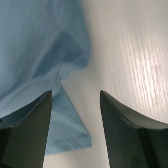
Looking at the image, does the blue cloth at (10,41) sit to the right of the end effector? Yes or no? No.
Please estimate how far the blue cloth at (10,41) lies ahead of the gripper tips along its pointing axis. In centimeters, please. 8.2 cm from the fingertips.
